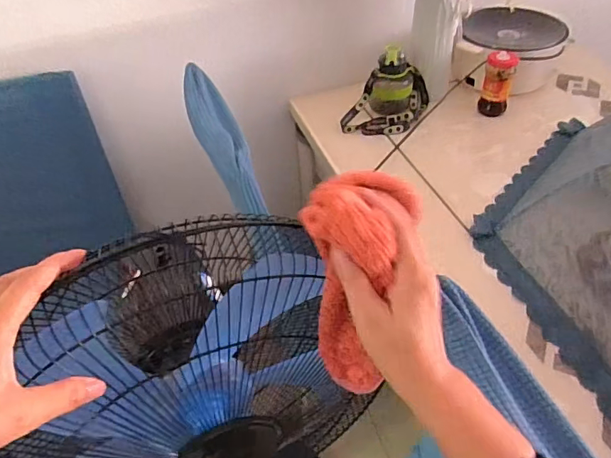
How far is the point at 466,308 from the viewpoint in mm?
525

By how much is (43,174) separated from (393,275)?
1.006 meters

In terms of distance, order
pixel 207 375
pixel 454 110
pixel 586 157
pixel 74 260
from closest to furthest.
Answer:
1. pixel 74 260
2. pixel 207 375
3. pixel 586 157
4. pixel 454 110

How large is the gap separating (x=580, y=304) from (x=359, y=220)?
1.824ft

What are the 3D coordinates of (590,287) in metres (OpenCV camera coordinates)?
(0.418, 0.087, 0.718)

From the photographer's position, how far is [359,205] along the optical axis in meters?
0.332

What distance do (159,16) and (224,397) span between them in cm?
97.3

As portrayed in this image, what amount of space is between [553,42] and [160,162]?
106.1 cm

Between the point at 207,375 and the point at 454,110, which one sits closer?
the point at 207,375

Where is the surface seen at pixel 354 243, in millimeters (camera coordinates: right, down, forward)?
(33, 10, 332)

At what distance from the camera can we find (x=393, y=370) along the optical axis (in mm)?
338

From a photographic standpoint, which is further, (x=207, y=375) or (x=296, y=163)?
(x=296, y=163)

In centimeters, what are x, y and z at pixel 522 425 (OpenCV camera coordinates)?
(19.6, 17.9, 44.2)

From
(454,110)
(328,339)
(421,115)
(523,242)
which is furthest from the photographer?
(454,110)

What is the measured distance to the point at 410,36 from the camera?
1.182 m

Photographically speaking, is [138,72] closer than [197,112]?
No

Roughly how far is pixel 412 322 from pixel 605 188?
0.586m

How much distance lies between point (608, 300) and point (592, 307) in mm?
24

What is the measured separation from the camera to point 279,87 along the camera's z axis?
130.8 cm

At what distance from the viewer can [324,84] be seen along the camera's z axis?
1308mm

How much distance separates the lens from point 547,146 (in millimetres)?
1085

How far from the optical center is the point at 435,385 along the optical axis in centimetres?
32.8

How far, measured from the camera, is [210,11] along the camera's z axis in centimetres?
115.7
